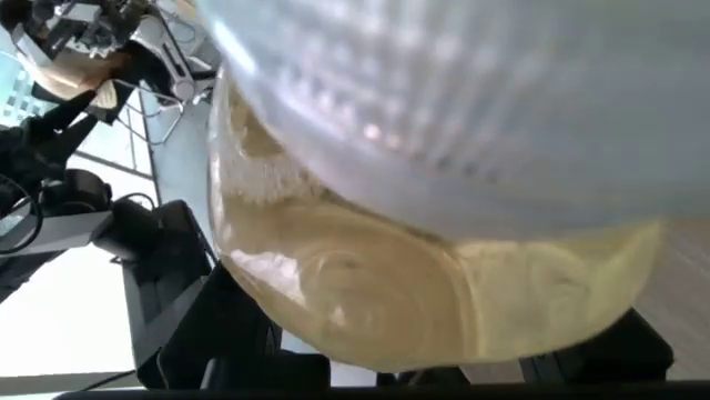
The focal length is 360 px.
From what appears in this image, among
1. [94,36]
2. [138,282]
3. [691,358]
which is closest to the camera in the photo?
[691,358]

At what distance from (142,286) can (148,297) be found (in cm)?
2.7

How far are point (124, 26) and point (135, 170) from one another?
1.584 meters

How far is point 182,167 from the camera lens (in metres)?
2.545

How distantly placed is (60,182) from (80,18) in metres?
1.238

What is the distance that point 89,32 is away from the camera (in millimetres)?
1429

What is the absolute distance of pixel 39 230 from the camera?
0.464m

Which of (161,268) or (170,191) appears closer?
(161,268)

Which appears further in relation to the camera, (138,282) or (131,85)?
(131,85)

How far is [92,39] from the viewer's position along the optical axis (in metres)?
1.460

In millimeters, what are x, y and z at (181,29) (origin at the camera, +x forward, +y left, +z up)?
(2561, 1222, 1201)

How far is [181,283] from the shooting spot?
1.931 feet

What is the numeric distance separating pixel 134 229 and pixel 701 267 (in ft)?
2.294

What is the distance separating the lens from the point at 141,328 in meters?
0.540

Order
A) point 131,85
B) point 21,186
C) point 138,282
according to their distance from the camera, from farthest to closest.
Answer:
point 131,85
point 138,282
point 21,186

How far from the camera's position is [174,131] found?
2.829 m

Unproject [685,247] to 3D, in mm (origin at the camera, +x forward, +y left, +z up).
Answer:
(278, -257, -38)

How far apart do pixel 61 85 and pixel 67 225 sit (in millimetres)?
2380

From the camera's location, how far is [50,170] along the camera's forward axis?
468mm

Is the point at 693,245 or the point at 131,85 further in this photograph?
the point at 131,85

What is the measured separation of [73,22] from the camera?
54.74 inches

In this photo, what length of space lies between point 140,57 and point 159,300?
2437 millimetres

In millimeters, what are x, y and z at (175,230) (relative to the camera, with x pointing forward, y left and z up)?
(654, 321, -57)
